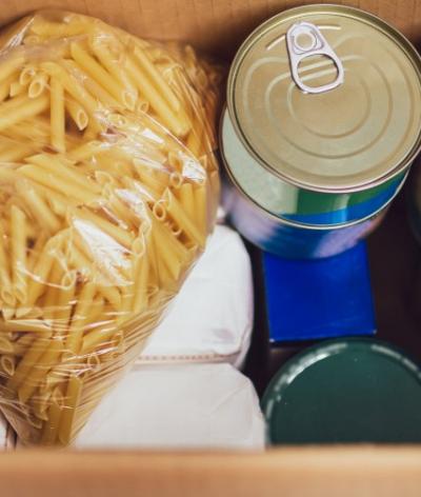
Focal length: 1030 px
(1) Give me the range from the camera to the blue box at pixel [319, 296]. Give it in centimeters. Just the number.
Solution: 49.6
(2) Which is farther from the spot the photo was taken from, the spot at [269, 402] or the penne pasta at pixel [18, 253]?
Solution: spot at [269, 402]
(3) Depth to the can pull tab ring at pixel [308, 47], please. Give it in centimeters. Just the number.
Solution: 44.9
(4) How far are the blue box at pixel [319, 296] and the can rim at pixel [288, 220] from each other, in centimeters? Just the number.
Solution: 5.9
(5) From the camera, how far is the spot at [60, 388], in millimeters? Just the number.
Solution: 429
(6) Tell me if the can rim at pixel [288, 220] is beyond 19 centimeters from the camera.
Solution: Yes
